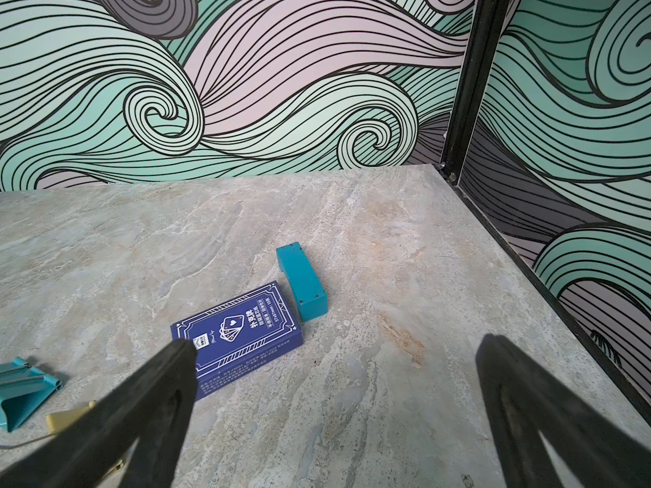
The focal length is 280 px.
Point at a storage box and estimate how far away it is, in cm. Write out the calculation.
Pixel: (248, 330)
Edge pixels: (220, 304), (251, 370)
Apparent size = √((251 − 220)² + (370 − 304)²) = 73 px
Real size ≈ 6.2 cm
Depth = focal length × real size ÷ apparent size = 280 × 6.2 ÷ 73 = 23.8 cm
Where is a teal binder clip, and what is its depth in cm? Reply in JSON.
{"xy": [6, 389], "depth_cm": 20.0}
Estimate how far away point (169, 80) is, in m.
0.410
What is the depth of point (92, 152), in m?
0.450
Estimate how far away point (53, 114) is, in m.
0.416
